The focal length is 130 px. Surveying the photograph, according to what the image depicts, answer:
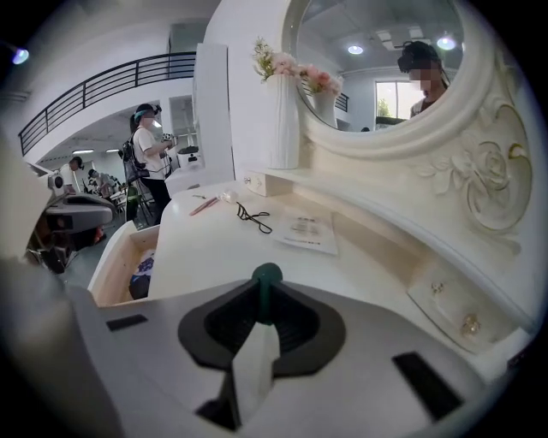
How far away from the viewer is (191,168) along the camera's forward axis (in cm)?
132.7

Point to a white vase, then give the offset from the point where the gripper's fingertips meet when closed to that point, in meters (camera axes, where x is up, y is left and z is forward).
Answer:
(282, 110), offset (0.308, -0.042, 0.144)

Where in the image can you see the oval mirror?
[385, 60]

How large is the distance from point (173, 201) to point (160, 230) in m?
0.20

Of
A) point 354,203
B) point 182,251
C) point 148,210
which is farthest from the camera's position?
point 148,210

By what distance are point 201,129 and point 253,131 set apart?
22.36 inches

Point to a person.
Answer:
[147, 157]

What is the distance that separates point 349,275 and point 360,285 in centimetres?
1.9

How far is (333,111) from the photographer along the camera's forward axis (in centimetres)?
30.3

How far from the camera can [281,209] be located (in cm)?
32.1

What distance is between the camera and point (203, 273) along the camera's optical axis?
16.3 cm

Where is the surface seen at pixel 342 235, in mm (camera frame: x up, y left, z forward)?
(-31, -138, 221)

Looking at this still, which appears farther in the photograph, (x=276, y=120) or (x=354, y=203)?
(x=276, y=120)

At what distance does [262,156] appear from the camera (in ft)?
1.89

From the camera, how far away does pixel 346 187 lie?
7.68 inches

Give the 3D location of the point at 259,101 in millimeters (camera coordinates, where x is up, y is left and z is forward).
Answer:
(523, 39, 456)

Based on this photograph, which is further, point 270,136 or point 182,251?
point 270,136

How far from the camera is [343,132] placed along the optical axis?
220 mm

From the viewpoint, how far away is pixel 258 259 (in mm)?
184

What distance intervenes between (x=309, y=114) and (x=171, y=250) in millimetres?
436
